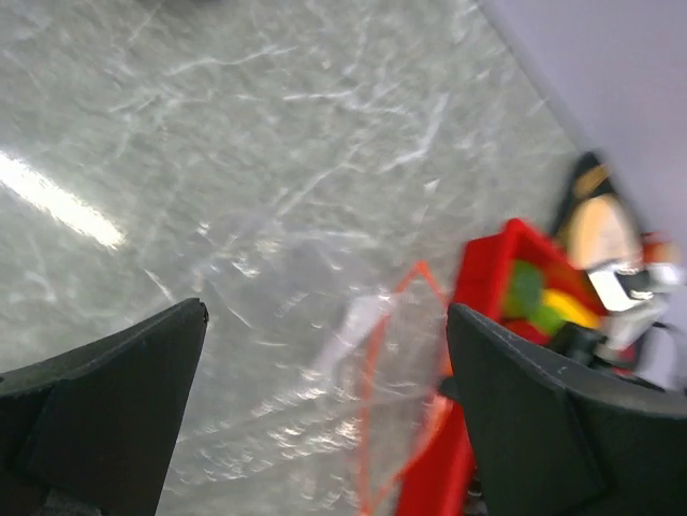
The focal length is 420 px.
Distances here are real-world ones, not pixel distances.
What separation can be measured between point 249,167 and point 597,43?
20.34 inches

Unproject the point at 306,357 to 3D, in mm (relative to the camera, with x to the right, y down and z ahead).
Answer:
(-32, 88, 384)

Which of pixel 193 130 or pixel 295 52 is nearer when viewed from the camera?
pixel 193 130

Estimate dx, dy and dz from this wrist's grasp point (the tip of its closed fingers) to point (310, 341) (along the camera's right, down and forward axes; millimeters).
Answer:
(-23, 57, 239)

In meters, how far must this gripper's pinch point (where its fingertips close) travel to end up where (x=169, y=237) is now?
0.221

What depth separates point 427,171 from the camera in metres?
0.489

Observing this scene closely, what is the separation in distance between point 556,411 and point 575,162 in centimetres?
71.1

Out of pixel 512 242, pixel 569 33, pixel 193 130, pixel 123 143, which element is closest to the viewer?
pixel 123 143

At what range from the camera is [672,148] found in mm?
642

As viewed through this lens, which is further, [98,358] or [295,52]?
[295,52]

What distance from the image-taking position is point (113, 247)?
304mm

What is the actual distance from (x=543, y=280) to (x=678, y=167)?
380 mm

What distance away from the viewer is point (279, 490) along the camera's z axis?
0.360 meters

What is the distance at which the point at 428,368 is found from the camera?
0.467 meters

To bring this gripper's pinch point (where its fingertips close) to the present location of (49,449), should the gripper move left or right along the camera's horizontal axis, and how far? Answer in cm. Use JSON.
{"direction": "left", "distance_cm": 4.5}

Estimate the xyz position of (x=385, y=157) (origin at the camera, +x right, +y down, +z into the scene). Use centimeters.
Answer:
(4.8, -11.2, 45.6)

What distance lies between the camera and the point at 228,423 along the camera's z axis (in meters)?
0.341

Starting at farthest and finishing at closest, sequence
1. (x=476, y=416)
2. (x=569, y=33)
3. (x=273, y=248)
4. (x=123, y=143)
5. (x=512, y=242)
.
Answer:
(x=569, y=33) → (x=512, y=242) → (x=273, y=248) → (x=123, y=143) → (x=476, y=416)

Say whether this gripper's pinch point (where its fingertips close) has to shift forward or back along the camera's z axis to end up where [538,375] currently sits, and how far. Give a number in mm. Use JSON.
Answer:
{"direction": "back", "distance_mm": 64}

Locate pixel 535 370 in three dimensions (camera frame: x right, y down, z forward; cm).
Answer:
(4.0, 2.3, 8.7)

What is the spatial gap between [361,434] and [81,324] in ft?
0.873

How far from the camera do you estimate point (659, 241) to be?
2.402 ft

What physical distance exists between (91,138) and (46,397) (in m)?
0.288

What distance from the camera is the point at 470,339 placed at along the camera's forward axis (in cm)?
12.5

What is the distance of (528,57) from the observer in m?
0.626

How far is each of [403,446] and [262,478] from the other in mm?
157

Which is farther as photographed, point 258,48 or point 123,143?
point 258,48
